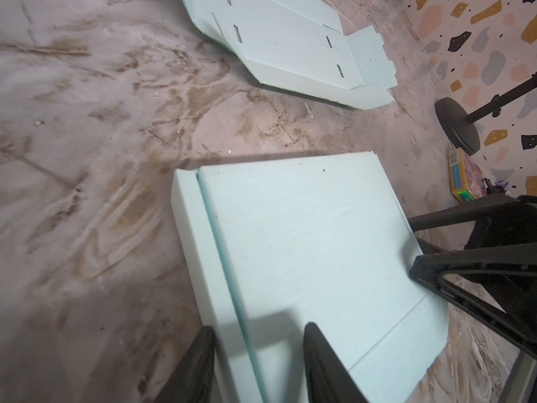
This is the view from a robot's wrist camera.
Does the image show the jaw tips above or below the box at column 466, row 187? Below.
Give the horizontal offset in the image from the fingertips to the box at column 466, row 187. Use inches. Right: 11.6in.
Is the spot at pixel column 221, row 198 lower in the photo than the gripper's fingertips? No.
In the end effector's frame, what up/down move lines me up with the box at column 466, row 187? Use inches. Down: 1.3in.
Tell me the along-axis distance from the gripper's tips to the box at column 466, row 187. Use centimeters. About 23.7cm.
